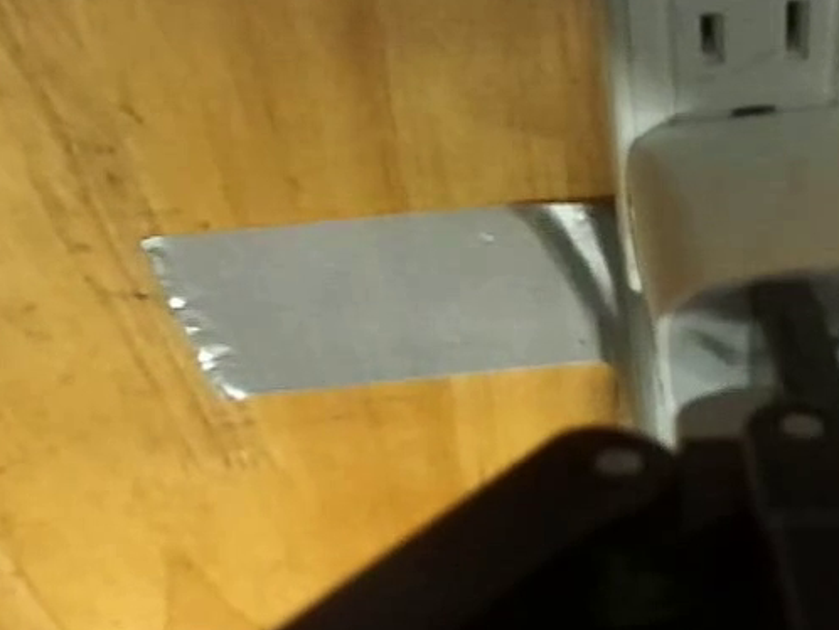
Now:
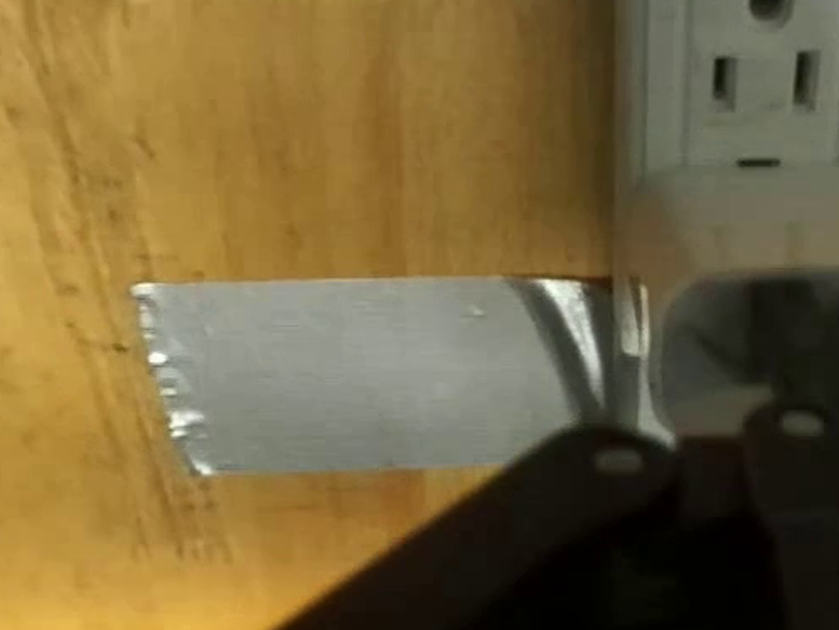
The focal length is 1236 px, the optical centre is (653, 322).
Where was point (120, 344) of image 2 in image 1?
[139, 292]
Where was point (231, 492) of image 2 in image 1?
[268, 410]
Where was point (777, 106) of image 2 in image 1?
[769, 55]
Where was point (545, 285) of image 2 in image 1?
[550, 210]
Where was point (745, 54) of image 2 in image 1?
[732, 9]
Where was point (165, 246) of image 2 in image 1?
[167, 202]
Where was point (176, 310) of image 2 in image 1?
[187, 259]
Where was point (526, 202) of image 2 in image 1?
[522, 134]
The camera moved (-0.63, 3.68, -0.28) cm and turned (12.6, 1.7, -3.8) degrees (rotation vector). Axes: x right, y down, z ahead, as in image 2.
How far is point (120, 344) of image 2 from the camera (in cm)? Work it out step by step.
Match in image 1: (139, 292)
Lens distortion: small
Corrected for the turn = (139, 292) rotated by (-12.6, -1.7, 3.8) degrees = (81, 531)
Parallax in y = 531 − 344 = 187 px
Pixels from centre = 531 − 322 = 209 px
Depth = (focal length × move down − pixels from centre × move ahead) / parallax = (1236 × 3.68 − 209 × (-0.28)) / 187 = (4548.48 − (-58.52)) / 187 = 4607 / 187 = 24.6 cm
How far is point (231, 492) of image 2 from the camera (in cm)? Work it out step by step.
Match in image 1: (268, 410)
Lens distortion: small
Corrected for the turn = (268, 410) rotated by (-12.6, -1.7, 3.8) degrees = (197, 665)
Parallax in y = 665 − 492 = 173 px
Pixels from centre = 665 − 322 = 343 px
Depth = (focal length × move down − pixels from centre × move ahead) / parallax = (1236 × 3.68 − 343 × (-0.28)) / 173 = (4548.48 − (-96.04)) / 173 = 4644.52 / 173 = 26.8 cm
